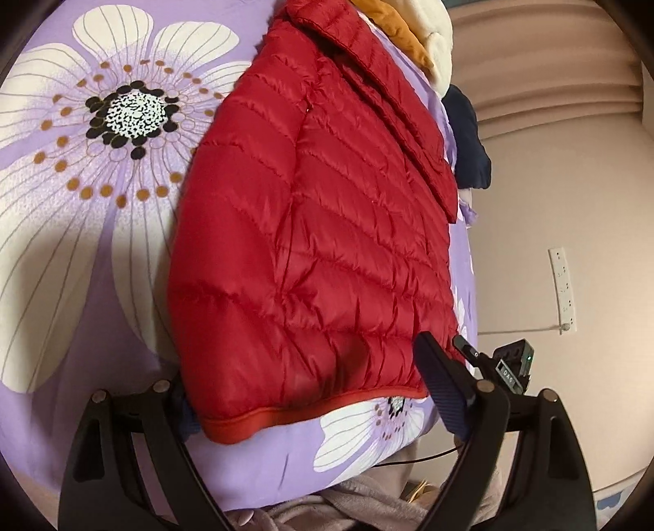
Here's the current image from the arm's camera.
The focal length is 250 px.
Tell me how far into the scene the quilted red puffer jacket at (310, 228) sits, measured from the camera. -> About 12.7 cm
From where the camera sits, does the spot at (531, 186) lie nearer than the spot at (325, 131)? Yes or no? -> No
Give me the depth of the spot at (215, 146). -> About 10.0 cm
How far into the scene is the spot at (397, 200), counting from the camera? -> About 20.6 cm
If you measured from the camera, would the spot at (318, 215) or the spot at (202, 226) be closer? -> The spot at (202, 226)
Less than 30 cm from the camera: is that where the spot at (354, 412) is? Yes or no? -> Yes
